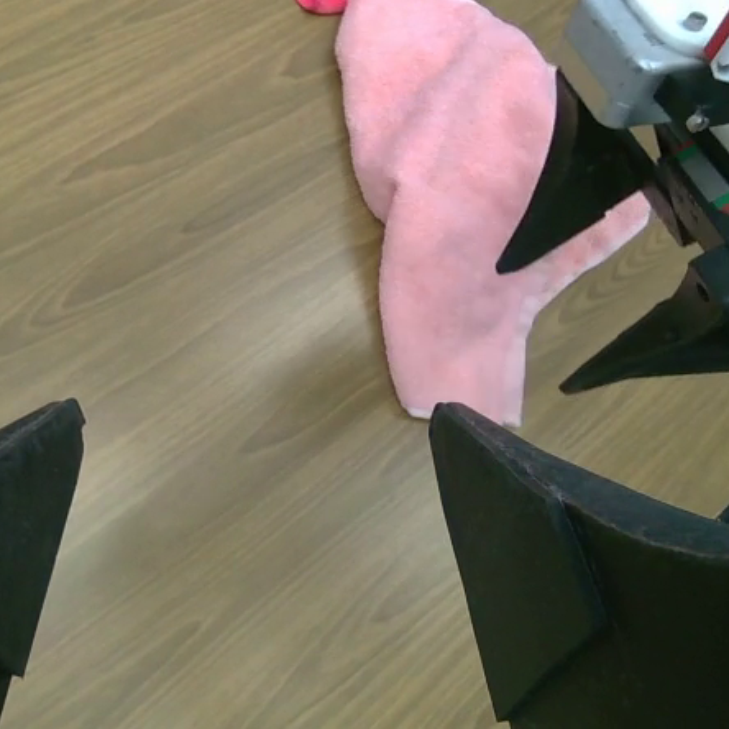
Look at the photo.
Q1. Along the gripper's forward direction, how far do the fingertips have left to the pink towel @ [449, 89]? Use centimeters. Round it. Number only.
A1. 35

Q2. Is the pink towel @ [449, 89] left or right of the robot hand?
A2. right

